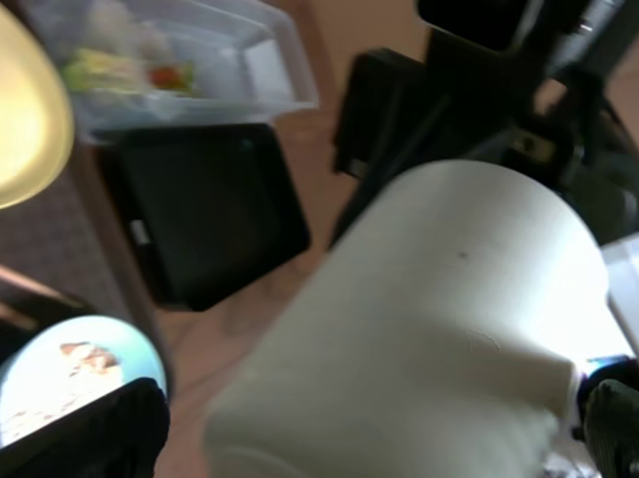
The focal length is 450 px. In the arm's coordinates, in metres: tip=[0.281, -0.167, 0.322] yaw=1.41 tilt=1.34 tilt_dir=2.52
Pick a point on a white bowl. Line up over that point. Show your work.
White bowl: pixel (18, 382)
Where the gripper would land: (367, 405)
Error right in the image ≈ 0.077 m (measured in the arm's xy plane; from this camera angle, the point appears left of the landing spot)
Error up in the image ≈ 0.069 m
Image right, in the arm's axes = (cos(yaw), sin(yaw)) = (cos(1.41), sin(1.41)) = (0.160, 0.987)
Image up, in the arm's axes = (-sin(yaw), cos(yaw)) = (-0.987, 0.160)
Move = error right · image right + error up · image up = 0.077 · (0.160, 0.987) + 0.069 · (-0.987, 0.160) = (-0.056, 0.087) m
Target = tip + move = (0.281, -0.167) + (-0.056, 0.087) = (0.225, -0.080) m
Distance to move = √((-0.056)² + 0.087²) = 0.103 m
Lined up before the move (within 0.02 m)? 0.103 ≥ 0.02, so no
